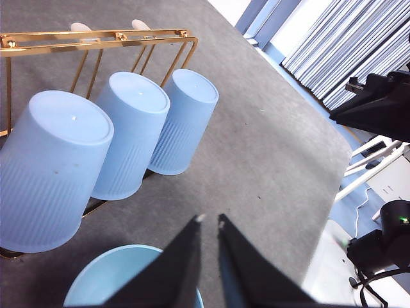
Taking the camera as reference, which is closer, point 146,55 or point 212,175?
point 212,175

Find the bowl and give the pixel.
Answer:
(122,279)

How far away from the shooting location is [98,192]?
0.932 ft

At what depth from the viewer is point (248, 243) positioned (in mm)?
95

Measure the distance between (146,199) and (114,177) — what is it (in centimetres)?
10.3

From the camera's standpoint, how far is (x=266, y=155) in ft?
1.954

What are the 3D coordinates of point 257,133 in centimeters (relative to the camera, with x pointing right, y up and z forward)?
(10.2, 4.4, 62.7)

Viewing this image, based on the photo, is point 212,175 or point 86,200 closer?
point 86,200

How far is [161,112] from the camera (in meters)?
0.255

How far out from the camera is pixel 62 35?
0.209 meters

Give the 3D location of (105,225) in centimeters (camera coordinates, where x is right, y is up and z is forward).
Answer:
(-11.5, -7.9, 32.2)

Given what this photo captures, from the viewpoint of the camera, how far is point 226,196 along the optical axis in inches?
17.99

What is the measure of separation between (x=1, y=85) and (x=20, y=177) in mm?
229

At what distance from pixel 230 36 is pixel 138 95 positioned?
0.715m

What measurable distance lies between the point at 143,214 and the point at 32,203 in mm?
165

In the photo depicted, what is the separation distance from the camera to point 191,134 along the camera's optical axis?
1.065 ft

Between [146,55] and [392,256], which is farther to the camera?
[146,55]

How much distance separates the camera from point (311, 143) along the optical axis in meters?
0.746
